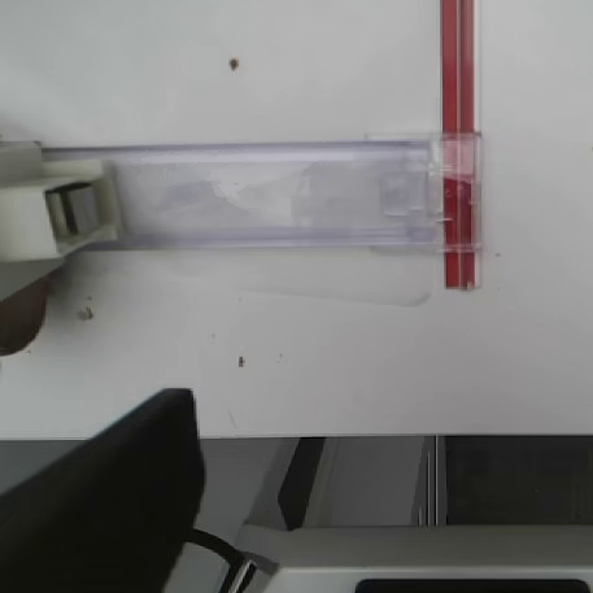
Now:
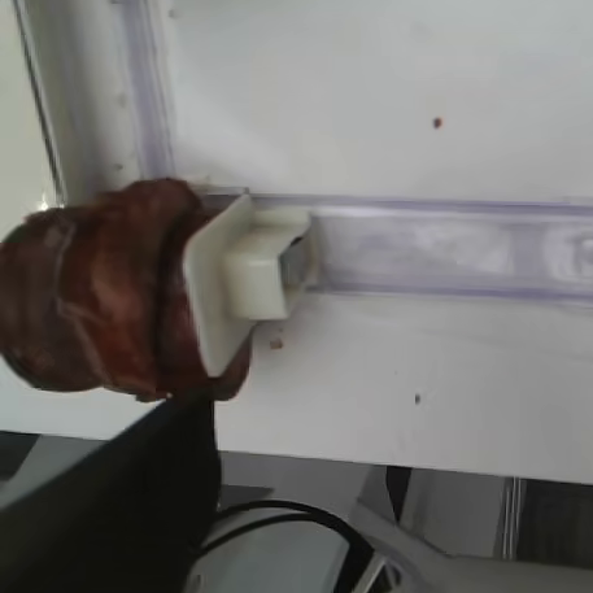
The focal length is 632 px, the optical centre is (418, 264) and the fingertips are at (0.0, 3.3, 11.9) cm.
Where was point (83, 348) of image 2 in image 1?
out of view
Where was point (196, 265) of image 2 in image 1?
out of view
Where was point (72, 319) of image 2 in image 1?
out of view
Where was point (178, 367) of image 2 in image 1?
out of view
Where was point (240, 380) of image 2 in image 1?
[24, 338]
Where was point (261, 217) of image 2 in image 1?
[50, 167]
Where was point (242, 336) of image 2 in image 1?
[21, 284]
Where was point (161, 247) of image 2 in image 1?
out of view
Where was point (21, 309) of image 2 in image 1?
out of view
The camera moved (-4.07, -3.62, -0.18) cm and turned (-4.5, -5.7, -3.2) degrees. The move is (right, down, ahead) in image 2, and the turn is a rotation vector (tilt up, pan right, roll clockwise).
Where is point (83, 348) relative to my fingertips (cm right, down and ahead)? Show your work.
Match in image 1: out of view, so can't triangulate
Depth by eye ≈ 16.3 cm
Right of the camera ≈ -8.5 cm
Down from the camera ≈ 2.1 cm
From the fingertips = (right, down, depth) - fingertips = (-8.5, 2.1, 16.3) - (0.0, 3.3, 11.9) = (-8.5, -1.2, 4.4) cm
Between the fingers? no
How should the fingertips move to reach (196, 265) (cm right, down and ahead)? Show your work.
Match in image 1: out of view, so can't triangulate
Depth by eye ≈ 16.2 cm
Right of the camera = (x - centre x) * depth / focal length = (196 - 418) * 16.2 / 632 = -5.7 cm
Down from the camera = (y - centre y) * depth / focal length = (265 - 264) * 16.2 / 632 = 0.0 cm
From the fingertips = (right, down, depth) - fingertips = (-5.7, 0.0, 16.2) - (0.0, 3.3, 11.9) = (-5.7, -3.3, 4.3) cm
Between the fingers? no
